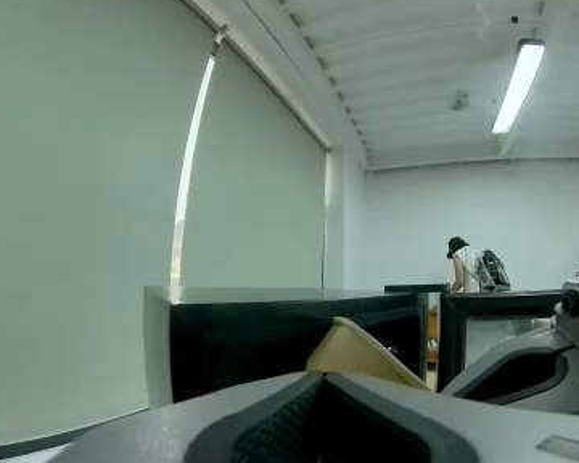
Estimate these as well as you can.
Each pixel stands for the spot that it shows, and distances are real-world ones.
**Question:** I'd like to know the distance between pixel (417, 254) and pixel (184, 150). Write numbers in words.
**Answer:** Nine feet.

**Question:** I want the one farther from the camera, pixel (303, 42) or pixel (232, 73).
**Answer:** Pixel (303, 42).

**Question:** Depth of pixel (184, 150) from the viewer? Write numbers in words.
**Answer:** Four feet.

**Question:** Please give distance of pixel (385, 158) from pixel (430, 195). Write numbers in words.
**Answer:** Three feet.

**Question:** What's the camera depth reading for pixel (417, 254)? Write numbers in words.
**Answer:** Nine feet.

**Question:** Depth estimate for pixel (126, 113), please. Write numbers in words.
**Answer:** Three feet.

**Question:** Estimate how far from the lens pixel (385, 158) is. Write numbers in words.
**Answer:** Ten feet.

